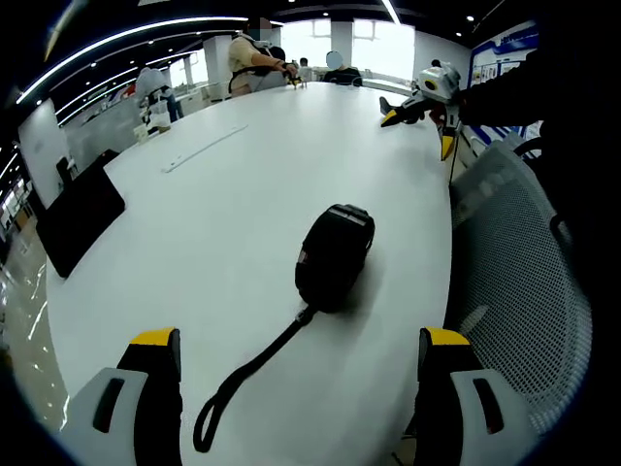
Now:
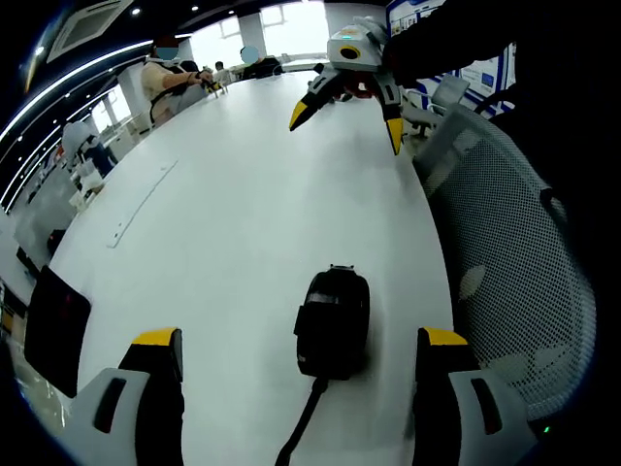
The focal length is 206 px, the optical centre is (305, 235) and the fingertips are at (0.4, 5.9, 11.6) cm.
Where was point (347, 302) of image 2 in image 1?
[356, 226]
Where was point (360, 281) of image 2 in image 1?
[369, 219]
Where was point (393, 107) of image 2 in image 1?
[450, 129]
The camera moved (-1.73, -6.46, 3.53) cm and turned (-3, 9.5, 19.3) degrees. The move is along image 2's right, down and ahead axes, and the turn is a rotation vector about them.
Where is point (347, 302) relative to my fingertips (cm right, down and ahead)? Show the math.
In image 1: (356, 226)
Lens distortion: small
With the camera's turn undone = (356, 226) rotated by (3, -9.5, -19.3) degrees = (314, 205)
Parallax in y = 205 - 302 = -97 px
Pixels from centre = 205 - 235 = -30 px
Depth = (focal length × move down - pixels from centre × move ahead) / parallax = (206 × (-6.46) - (-30) × 3.53) / (-97) = (-1330.76 - (-105.9)) / (-97) = -1224.86 / (-97) = 12.6 cm
Right of the camera ≈ 2.7 cm
Down from the camera ≈ 4.3 cm
Offset = (right, down, depth) - fingertips = (2.7, 4.3, 12.6) - (0.4, 5.9, 11.6) = (2.3, -1.6, 1.0) cm
Between the fingers? maybe
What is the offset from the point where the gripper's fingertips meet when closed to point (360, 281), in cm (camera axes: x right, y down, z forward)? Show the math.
In image 1: (369, 219)
Lens distortion: small
With the camera's turn undone = (369, 219) rotated by (3, -9.5, -19.3) degrees = (324, 195)
Parallax in y = 195 - 281 = -86 px
Pixels from centre = 195 - 235 = -40 px
Depth = (focal length × move down - pixels from centre × move ahead) / parallax = (206 × (-6.46) - (-40) × 3.53) / (-86) = (-1330.76 - (-141.2)) / (-86) = -1189.56 / (-86) = 13.8 cm
Right of the camera ≈ 3.9 cm
Down from the camera ≈ 3.2 cm
Offset = (right, down, depth) - fingertips = (3.9, 3.2, 13.8) - (0.4, 5.9, 11.6) = (3.5, -2.7, 2.2) cm
Between the fingers? no
